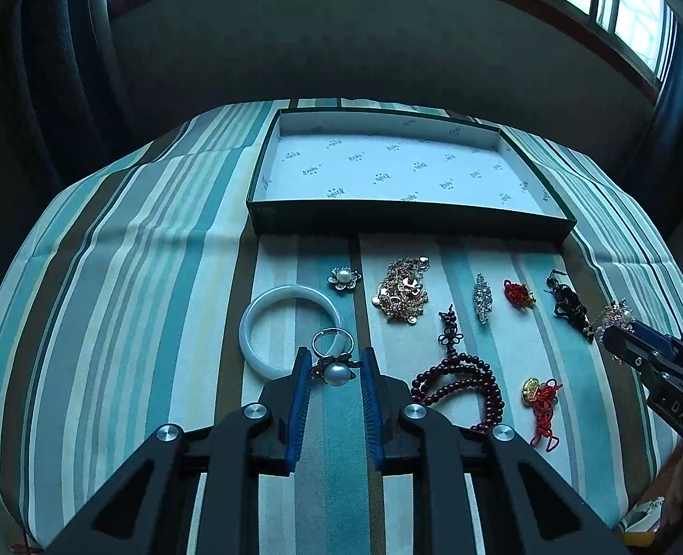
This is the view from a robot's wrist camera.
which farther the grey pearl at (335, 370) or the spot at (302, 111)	The spot at (302, 111)
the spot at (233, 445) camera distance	6.0 centimeters
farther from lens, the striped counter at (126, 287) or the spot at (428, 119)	The spot at (428, 119)
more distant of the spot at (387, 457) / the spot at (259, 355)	The spot at (259, 355)
